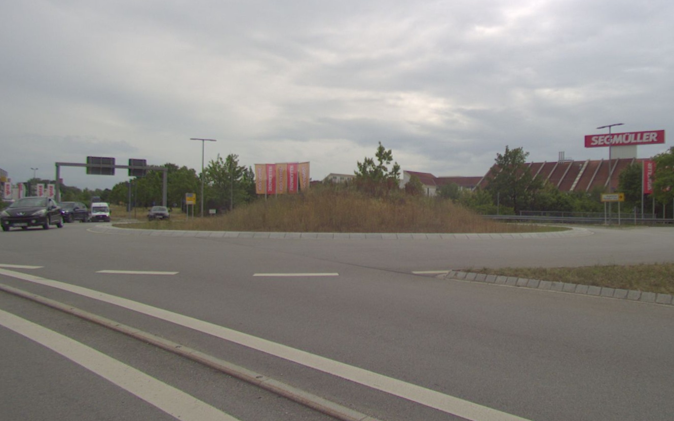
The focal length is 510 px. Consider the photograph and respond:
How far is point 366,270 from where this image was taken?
10193 millimetres

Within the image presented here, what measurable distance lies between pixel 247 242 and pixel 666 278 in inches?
447

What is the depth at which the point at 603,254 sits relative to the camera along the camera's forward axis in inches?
543

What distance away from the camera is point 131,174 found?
64.9m

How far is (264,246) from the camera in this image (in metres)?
14.5

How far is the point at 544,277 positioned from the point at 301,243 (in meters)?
8.36

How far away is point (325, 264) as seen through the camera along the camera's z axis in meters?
11.1

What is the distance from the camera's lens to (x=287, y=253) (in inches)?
507

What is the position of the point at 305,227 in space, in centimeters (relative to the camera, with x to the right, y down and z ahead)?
(-127, 69, 2111)

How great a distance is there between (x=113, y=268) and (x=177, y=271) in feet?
4.78

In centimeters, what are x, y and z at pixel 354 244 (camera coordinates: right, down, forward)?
(56, 98, 1521)

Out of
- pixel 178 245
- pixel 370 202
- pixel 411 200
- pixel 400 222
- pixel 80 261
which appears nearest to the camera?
pixel 80 261

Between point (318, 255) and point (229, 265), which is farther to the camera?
point (318, 255)

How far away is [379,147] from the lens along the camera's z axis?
6112cm

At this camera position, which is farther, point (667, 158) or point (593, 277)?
point (667, 158)

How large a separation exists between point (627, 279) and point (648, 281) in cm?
40

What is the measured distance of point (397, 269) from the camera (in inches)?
409

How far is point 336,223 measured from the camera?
21.3 metres

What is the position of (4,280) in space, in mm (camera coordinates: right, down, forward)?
(-5546, 1141, 9031)

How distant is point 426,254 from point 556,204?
50816mm

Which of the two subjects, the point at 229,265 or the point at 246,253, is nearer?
the point at 229,265

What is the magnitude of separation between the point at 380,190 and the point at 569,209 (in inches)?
1644

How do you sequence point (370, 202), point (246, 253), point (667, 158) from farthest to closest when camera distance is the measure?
point (667, 158) → point (370, 202) → point (246, 253)
